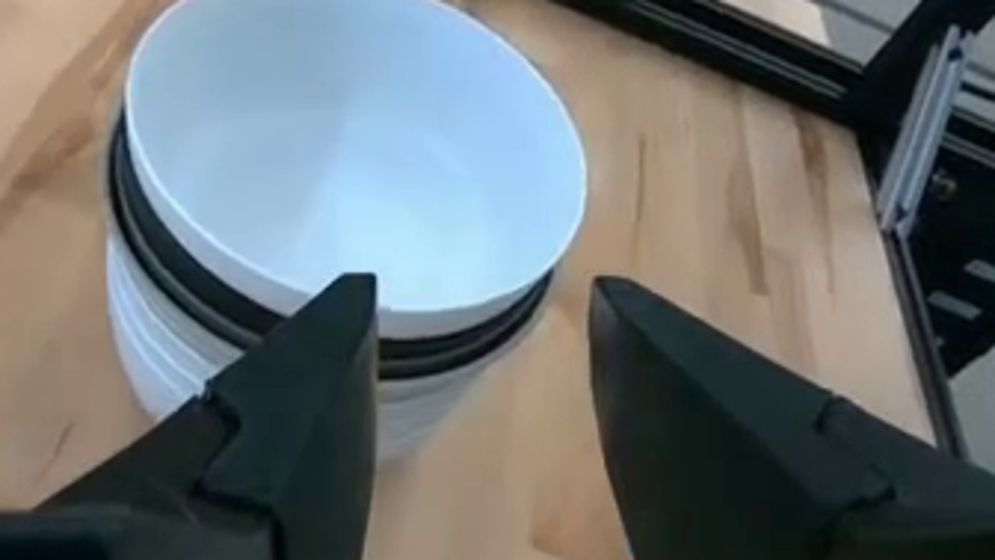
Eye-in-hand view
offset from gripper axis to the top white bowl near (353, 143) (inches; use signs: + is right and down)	(-1.2, 2.9)
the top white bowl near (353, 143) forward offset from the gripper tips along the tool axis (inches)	10.5
